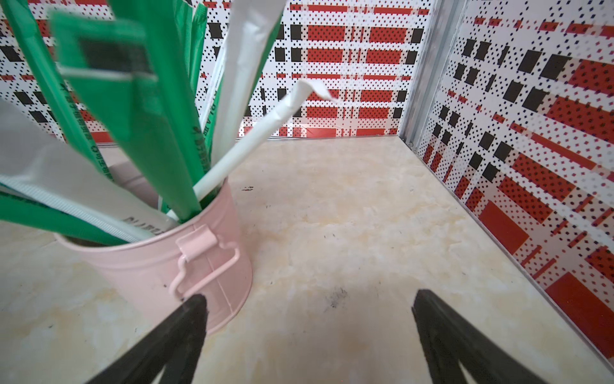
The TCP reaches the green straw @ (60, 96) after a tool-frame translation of 14.7 centimetres left, 7.7 centimetres up and 7.1 centimetres forward.
